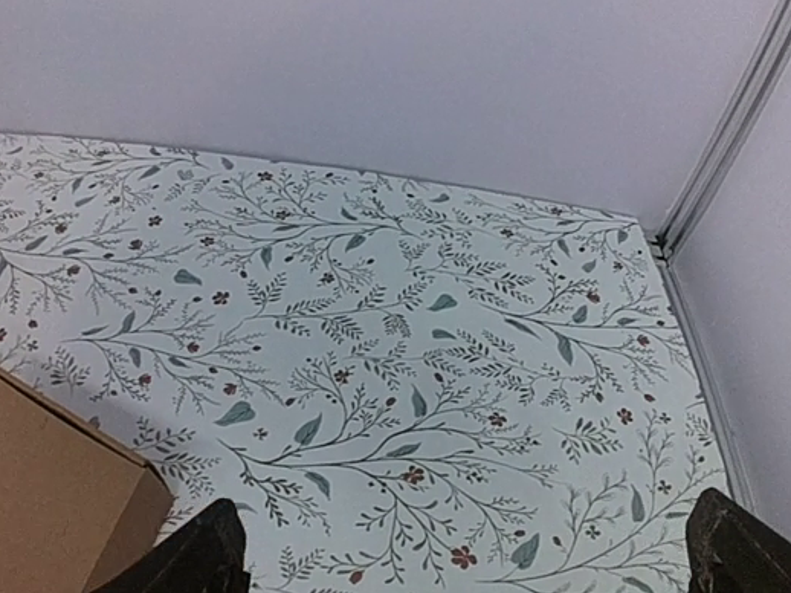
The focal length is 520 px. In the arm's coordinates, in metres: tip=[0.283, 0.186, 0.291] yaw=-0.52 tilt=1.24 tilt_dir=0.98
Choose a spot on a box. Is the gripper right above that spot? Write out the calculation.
Box: pixel (67, 506)
Where the gripper would land: below the image
Error right in the image ≈ -0.211 m
Error up in the image ≈ 0.037 m
Image right, in the arm's axes = (cos(yaw), sin(yaw)) = (cos(-0.52), sin(-0.52)) = (0.868, -0.497)
Image up, in the arm's axes = (-sin(yaw), cos(yaw)) = (0.497, 0.868)
Move = error right * image right + error up * image up = -0.211 * (0.868, -0.497) + 0.037 * (0.497, 0.868) = (-0.165, 0.137) m
Target = tip + move = (0.283, 0.186) + (-0.165, 0.137) = (0.118, 0.323) m
Distance to move = sqrt((-0.165)^2 + 0.137^2) = 0.214 m
Lined up (within 0.02 m)? 0.214 >= 0.02, so no
